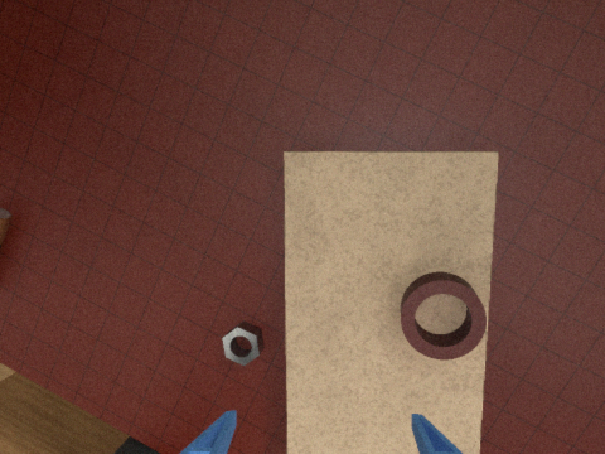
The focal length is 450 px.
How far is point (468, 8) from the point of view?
0.275 meters

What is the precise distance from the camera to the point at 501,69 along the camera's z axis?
0.908 feet

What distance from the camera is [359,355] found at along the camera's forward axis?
291 mm

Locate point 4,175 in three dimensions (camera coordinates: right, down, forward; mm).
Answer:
(-230, -39, 359)

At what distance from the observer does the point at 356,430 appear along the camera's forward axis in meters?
0.300

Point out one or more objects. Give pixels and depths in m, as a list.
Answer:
- box (362, 284): 0.283 m
- nut (237, 349): 0.336 m

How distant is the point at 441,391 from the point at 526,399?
7.1cm

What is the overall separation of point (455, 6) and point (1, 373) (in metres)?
1.779

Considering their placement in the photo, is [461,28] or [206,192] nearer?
[461,28]

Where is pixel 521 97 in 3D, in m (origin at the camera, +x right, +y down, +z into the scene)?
(0.137, -0.080, 0.277)

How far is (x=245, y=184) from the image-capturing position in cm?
32.1

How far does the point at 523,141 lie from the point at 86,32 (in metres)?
0.309

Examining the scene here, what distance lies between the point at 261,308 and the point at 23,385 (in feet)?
2.196

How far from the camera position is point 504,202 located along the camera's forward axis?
0.289 meters

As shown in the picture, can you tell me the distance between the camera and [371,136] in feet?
0.981

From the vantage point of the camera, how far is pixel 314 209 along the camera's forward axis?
28.2 centimetres
